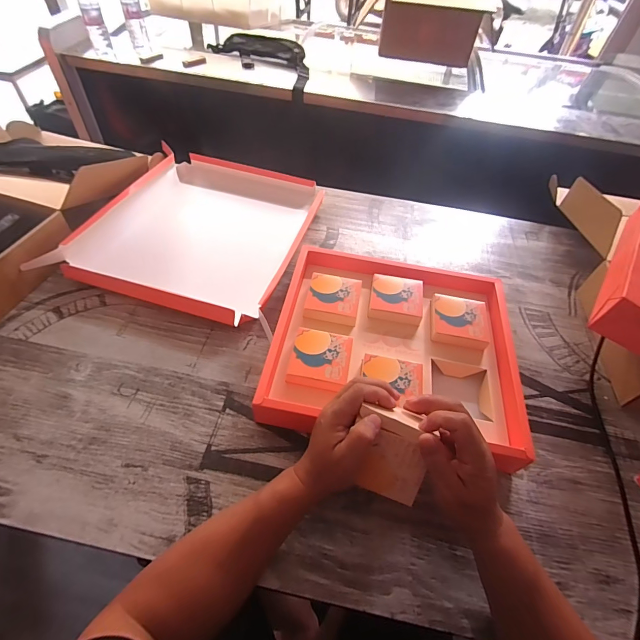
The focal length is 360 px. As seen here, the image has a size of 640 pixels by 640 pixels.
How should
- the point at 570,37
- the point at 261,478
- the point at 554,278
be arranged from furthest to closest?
the point at 570,37
the point at 554,278
the point at 261,478

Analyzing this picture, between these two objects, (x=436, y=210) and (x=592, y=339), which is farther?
(x=436, y=210)

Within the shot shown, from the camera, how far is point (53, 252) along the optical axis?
0.63 metres

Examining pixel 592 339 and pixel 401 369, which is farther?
pixel 592 339

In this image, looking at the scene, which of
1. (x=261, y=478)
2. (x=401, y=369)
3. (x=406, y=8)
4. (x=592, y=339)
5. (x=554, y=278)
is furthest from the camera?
(x=406, y=8)

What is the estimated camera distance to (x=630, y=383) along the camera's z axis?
0.56m

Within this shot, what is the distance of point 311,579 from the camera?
405 mm

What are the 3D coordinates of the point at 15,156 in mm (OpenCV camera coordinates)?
(-678, -364, 802)

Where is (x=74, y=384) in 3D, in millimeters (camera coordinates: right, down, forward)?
(-359, 94, 527)

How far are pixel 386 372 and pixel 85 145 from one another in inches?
37.62

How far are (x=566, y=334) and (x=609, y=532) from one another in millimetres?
321

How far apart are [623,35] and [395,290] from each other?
2214 mm

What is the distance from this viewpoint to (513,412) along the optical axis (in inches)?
19.38

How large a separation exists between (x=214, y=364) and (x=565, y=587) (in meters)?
0.53

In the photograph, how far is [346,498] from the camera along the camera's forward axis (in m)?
0.45

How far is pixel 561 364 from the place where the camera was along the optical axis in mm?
609

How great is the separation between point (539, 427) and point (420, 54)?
1.33 meters

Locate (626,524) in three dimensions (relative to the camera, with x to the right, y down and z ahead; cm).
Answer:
(38.4, 25.7, 45.2)

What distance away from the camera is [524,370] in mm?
598

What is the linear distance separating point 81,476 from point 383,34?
151.7cm

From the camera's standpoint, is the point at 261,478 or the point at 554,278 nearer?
the point at 261,478

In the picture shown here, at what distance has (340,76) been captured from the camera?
4.408 ft

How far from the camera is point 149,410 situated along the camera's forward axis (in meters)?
0.51
